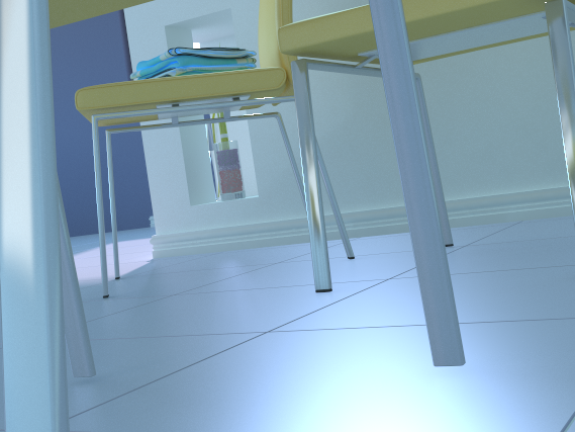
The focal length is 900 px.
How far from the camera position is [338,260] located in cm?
168

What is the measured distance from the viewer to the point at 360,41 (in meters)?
1.24

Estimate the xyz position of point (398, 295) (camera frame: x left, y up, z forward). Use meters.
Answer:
(-0.14, -0.10, 1.13)

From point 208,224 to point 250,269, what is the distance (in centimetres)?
65

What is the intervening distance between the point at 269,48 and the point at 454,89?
1.46 ft

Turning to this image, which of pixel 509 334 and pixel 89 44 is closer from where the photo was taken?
pixel 509 334

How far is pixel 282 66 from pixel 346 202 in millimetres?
550

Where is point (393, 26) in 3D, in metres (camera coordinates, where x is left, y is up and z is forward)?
(-0.08, 0.14, 0.67)

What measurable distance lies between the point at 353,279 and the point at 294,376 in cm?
61

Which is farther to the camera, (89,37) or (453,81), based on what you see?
(89,37)

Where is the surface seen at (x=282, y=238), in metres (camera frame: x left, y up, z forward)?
(0.01, -0.06, 2.27)

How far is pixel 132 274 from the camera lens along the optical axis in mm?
2032

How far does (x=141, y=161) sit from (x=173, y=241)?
287 centimetres

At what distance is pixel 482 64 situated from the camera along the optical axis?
199 cm

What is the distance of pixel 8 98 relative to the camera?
1.05ft

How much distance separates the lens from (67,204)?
18.2ft

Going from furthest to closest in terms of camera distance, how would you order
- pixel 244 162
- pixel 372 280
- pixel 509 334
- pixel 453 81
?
1. pixel 244 162
2. pixel 453 81
3. pixel 372 280
4. pixel 509 334

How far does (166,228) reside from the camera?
8.05ft

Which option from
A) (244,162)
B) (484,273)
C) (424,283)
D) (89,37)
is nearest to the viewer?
(424,283)

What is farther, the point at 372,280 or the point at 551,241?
the point at 551,241

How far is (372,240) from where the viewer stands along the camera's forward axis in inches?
79.9

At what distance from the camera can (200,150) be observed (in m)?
2.48

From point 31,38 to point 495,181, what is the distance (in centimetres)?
178
